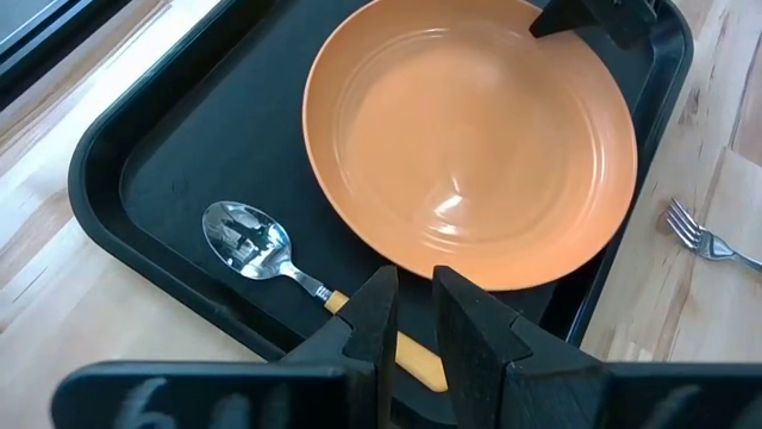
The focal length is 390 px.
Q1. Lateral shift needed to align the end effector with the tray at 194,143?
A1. Looks like 15.1cm left.

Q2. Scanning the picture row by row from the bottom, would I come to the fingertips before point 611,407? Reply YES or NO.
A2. NO.

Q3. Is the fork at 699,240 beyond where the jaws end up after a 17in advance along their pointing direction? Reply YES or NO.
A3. NO

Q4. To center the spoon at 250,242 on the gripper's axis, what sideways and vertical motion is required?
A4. Move 9.8cm left and 4.6cm down.

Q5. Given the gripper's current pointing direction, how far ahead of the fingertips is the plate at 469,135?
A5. Approximately 21.5cm.

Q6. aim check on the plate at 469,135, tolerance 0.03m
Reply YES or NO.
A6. NO

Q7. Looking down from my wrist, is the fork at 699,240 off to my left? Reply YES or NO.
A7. NO

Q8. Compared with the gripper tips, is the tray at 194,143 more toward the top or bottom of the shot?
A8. The tray at 194,143 is closer to the top edge than the gripper tips.

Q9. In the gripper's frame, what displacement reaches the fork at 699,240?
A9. Shift 24.9cm right, 6.9cm down and 19.3cm forward.

